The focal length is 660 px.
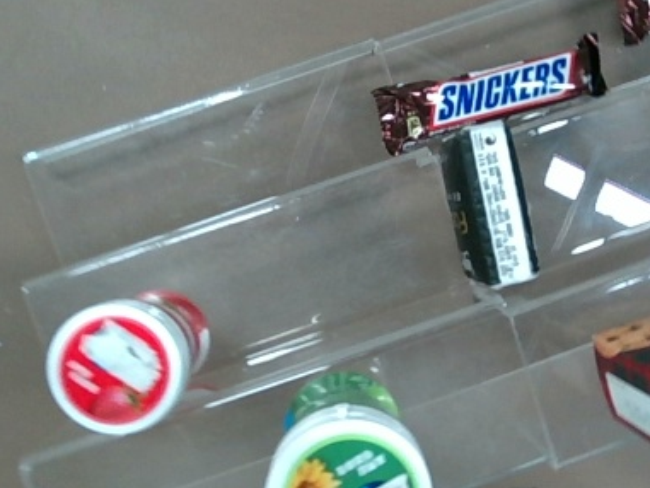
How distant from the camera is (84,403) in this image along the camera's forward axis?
0.891ft

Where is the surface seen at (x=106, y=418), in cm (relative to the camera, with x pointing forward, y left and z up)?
(27.2, 9.0, -7.2)

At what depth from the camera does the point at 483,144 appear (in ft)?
0.985

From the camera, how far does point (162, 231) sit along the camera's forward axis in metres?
0.444

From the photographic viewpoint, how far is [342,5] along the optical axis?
44.4 cm

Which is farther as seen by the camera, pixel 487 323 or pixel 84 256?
pixel 84 256

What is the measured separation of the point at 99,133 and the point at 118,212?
53 millimetres

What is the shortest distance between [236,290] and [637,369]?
0.875 feet

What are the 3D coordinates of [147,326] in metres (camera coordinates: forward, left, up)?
(0.273, 0.072, -0.034)

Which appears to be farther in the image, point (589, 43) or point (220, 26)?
point (220, 26)

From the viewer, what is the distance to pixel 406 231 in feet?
1.452

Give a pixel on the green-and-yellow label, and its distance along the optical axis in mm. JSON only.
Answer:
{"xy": [347, 485], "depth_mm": 209}

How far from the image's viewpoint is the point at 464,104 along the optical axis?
1.293 feet

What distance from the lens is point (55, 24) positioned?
0.443 meters

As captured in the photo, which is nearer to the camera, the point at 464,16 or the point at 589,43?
the point at 589,43

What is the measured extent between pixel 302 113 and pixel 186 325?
0.187m

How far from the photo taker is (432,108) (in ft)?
1.304

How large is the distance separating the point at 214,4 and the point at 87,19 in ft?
0.272
